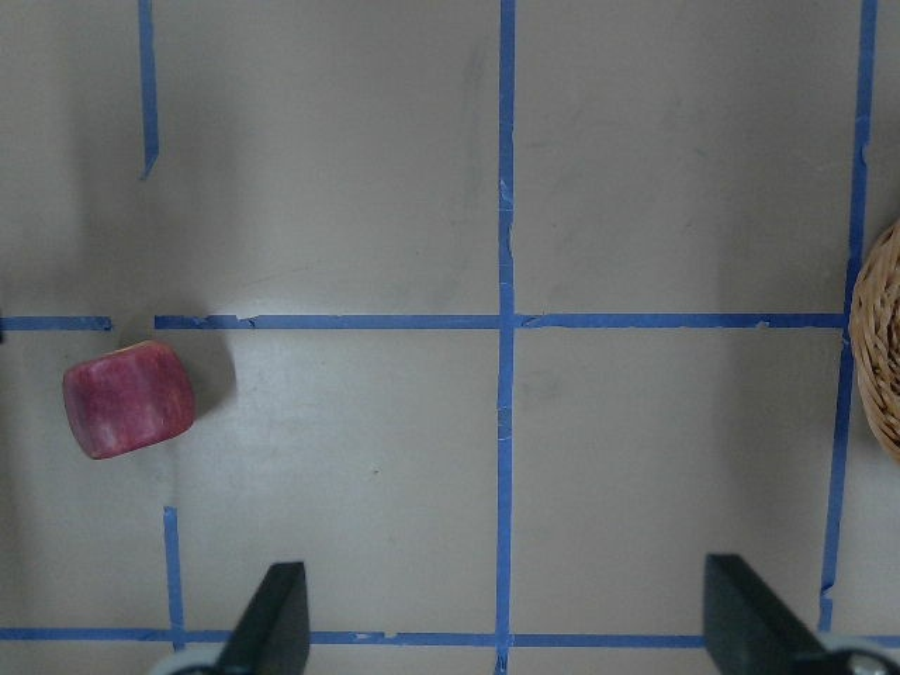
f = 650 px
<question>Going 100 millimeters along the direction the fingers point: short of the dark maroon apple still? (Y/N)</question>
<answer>Y</answer>
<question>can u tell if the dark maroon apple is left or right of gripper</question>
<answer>From what I can see, left.</answer>
